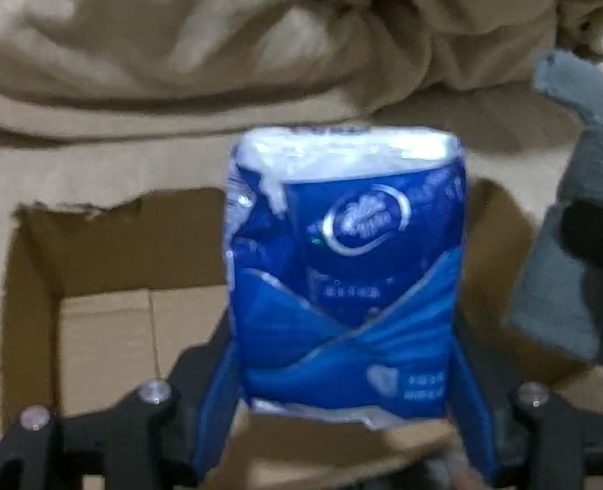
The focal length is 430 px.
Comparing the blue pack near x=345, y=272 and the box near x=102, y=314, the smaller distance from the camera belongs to the blue pack.
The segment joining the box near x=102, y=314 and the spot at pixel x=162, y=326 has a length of 0.032m.
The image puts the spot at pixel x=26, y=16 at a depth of 0.216m.
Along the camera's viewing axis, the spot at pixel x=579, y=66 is 0.128m out.
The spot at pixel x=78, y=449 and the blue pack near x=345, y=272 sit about 0.070m from each other.
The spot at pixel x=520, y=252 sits 0.216m from the camera.
